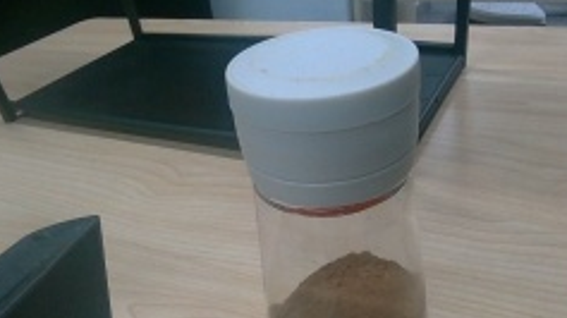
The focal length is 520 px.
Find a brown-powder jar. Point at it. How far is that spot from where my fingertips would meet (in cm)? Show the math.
Where the fingertips would meet: pixel (340, 231), depth ≈ 11.2 cm
Brown-powder jar: pixel (321, 82), depth ≈ 15.7 cm
Ahead = object depth − fingertip depth = 15.7 − 11.2 = 4.5 cm
Right of the fingertips ≈ -0.2 cm
Down from the fingertips ≈ -4.2 cm
Distance = √(ahead² + right² + down²) = √(4.5² + (-0.2)² + (-4.2)²) = 6.2 cm
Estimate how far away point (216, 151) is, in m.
0.449
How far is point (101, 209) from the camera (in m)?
0.403
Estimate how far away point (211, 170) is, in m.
0.421
